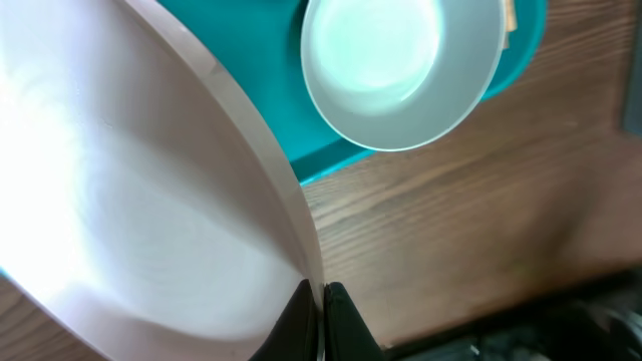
What's the range from the camera to the spot at pixel (473, 313)?
0.368 metres
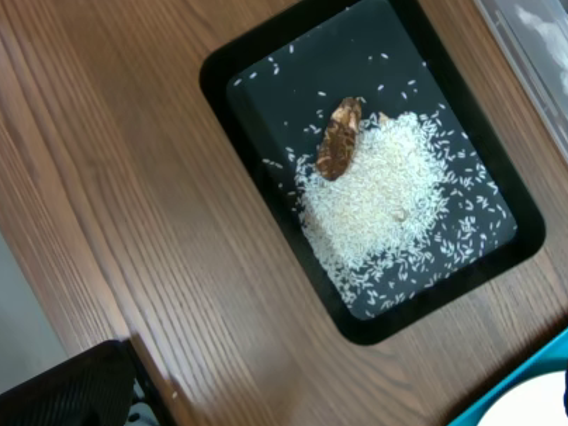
What's the range from the camera to the spot at pixel (554, 48)?
0.318 metres
